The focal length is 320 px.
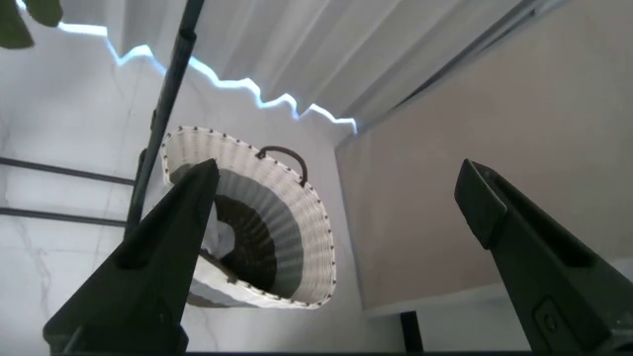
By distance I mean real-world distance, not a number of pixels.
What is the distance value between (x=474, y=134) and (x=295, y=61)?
743 millimetres

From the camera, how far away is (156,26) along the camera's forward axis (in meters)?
1.14

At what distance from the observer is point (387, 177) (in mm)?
1366

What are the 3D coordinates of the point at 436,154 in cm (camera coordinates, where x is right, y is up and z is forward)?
(46.0, 8.7, 120.1)

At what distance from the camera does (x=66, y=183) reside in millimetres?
937

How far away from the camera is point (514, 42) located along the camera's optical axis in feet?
3.47

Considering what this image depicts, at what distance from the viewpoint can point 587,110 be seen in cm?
86.0

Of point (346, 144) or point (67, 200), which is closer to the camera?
point (67, 200)

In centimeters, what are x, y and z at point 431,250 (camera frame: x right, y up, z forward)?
(41.7, -25.9, 113.4)

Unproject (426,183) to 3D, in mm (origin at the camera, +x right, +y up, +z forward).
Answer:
(425, -21, 1210)

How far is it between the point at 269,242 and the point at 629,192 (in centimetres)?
96.3

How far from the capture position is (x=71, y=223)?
903 mm

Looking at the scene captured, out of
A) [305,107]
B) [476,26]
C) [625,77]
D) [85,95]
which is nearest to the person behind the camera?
[625,77]

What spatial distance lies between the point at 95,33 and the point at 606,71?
1645mm

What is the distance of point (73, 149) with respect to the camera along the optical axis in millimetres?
984

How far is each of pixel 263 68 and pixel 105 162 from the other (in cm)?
71.5

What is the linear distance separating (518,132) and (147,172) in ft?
3.54

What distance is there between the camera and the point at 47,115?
986 mm

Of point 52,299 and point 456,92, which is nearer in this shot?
point 52,299

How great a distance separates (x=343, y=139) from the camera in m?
1.68

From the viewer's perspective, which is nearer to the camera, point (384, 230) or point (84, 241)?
point (84, 241)

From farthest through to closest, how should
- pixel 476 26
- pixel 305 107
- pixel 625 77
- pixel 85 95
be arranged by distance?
pixel 305 107 → pixel 476 26 → pixel 85 95 → pixel 625 77

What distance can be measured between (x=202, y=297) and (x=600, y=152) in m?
1.12
